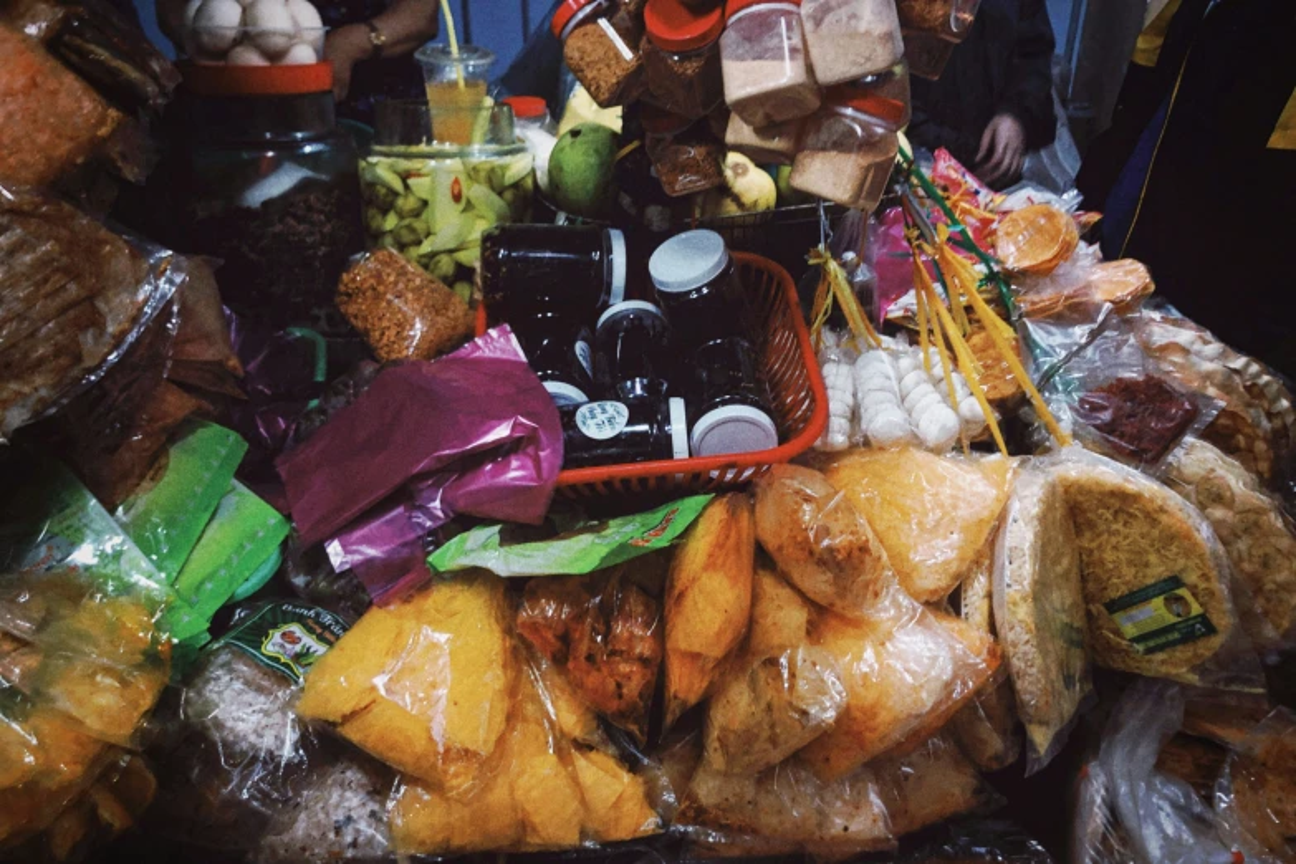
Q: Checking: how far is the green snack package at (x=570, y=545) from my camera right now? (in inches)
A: 27.4 inches
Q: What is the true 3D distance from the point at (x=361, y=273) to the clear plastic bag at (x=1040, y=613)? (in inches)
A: 26.9 inches
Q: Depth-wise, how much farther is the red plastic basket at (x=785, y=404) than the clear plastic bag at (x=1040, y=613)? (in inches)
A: 6.6 inches
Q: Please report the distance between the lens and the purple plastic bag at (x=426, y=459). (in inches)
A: 27.6 inches
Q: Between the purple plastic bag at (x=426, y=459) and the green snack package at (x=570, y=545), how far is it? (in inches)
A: 5.2 inches
